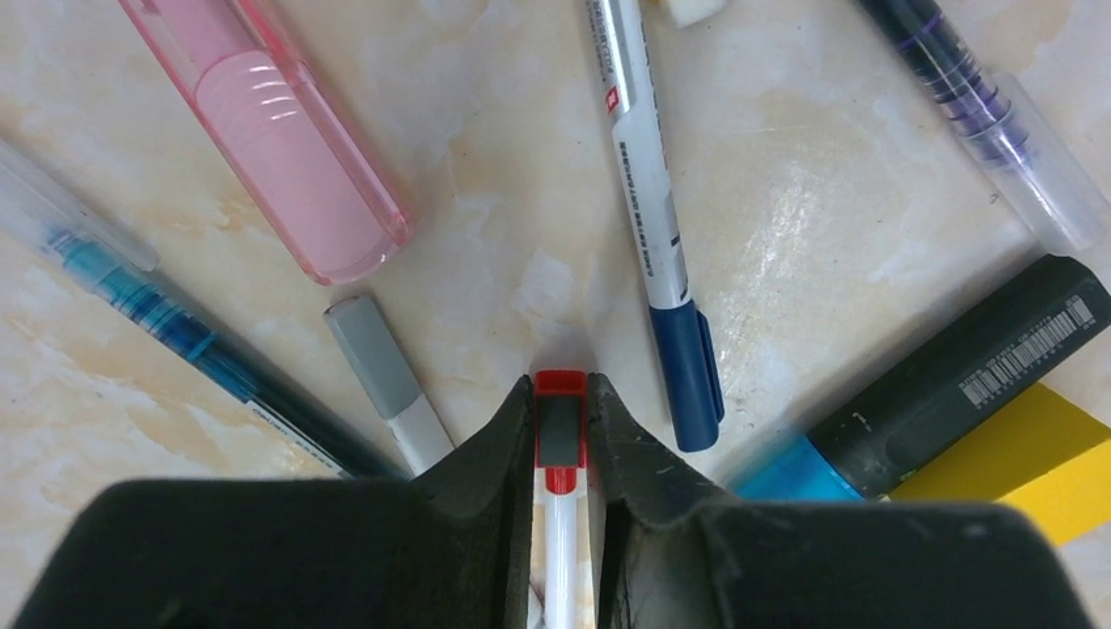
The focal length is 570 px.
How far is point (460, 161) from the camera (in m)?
0.129
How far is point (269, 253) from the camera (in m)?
0.137
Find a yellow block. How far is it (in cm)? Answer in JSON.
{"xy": [1027, 461], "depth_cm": 13.7}
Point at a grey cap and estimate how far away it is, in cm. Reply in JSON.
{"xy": [353, 317], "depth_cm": 13.9}
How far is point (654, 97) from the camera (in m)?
0.117
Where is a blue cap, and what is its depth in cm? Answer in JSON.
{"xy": [680, 326], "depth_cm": 13.4}
